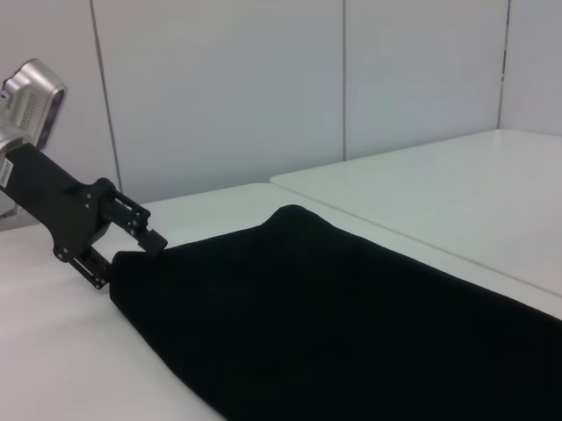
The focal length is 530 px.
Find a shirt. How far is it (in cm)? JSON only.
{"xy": [351, 325], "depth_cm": 42.5}
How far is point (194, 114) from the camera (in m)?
0.834
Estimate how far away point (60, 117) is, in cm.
75.2
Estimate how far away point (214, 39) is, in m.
0.812
